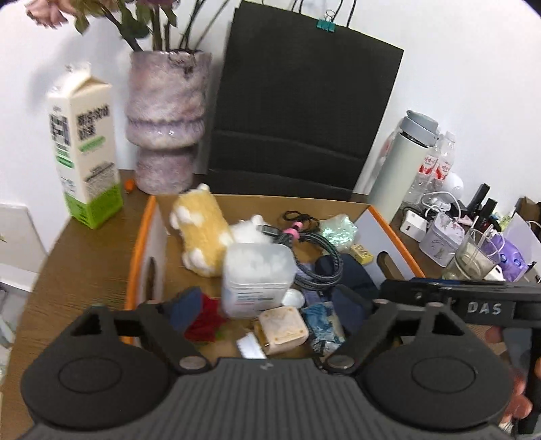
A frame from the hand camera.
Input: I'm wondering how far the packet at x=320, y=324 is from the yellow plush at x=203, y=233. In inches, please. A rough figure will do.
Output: 6
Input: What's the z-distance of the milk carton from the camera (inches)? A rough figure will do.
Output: 10
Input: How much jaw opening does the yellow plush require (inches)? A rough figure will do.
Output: 2
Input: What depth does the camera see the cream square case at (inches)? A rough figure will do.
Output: 9
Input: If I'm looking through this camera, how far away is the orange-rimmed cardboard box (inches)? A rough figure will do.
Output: 8
